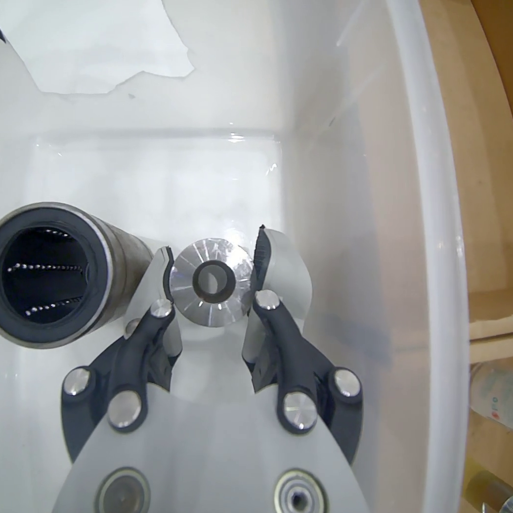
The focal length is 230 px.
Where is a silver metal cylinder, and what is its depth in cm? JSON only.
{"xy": [56, 273], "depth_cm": 11.0}
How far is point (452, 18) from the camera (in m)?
0.18
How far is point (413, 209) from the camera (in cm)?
6.4
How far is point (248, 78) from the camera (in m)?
0.12
